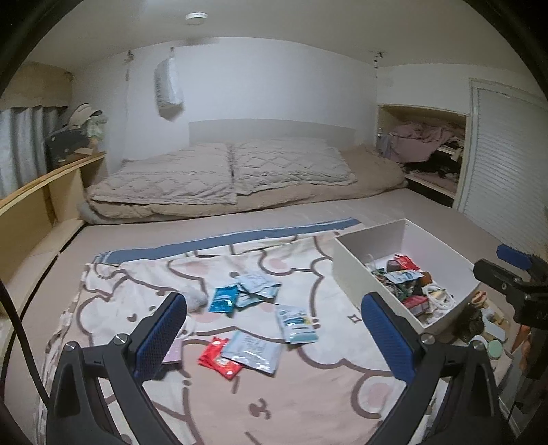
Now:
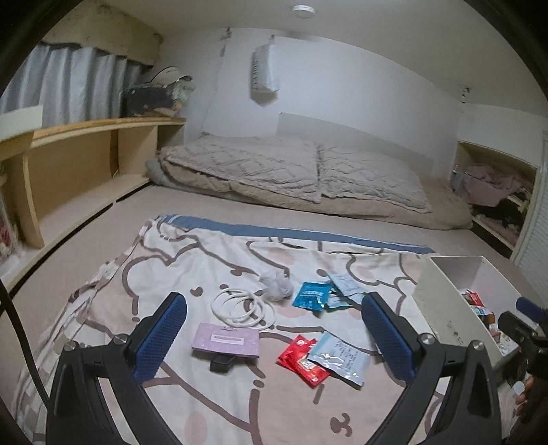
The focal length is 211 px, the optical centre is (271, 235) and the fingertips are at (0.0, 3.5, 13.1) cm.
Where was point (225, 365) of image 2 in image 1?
[158, 372]
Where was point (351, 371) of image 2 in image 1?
[261, 362]
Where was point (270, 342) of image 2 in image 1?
[191, 347]
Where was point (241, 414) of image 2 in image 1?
[178, 408]
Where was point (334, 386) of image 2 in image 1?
[249, 377]
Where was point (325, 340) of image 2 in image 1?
[235, 337]
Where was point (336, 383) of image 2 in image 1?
[250, 374]
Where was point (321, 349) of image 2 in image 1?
[232, 346]
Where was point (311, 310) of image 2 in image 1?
[224, 312]
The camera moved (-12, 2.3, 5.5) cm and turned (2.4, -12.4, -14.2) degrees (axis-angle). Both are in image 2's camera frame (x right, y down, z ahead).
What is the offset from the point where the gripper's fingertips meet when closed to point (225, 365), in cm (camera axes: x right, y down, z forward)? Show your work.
In image 1: (158, 372)
Lens distortion: too large to triangulate
Depth by eye ≈ 23.1 cm
Right of the camera ≈ -6.0 cm
Down from the camera ≈ 16.9 cm
From the fingertips = (right, down, depth) - fingertips = (-6.0, 16.9, 23.1) - (0.0, 3.5, 13.1) = (-6.0, 13.4, 10.0) cm
Between the fingers? no
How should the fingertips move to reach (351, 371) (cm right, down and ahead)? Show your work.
In image 1: (261, 362)
Lens distortion: too large to triangulate
Depth by eye ≈ 23.9 cm
Right of the camera ≈ 11.4 cm
Down from the camera ≈ 19.4 cm
From the fingertips = (right, down, depth) - fingertips = (11.4, 19.4, 23.9) - (0.0, 3.5, 13.1) = (11.4, 15.9, 10.8) cm
Between the fingers? no
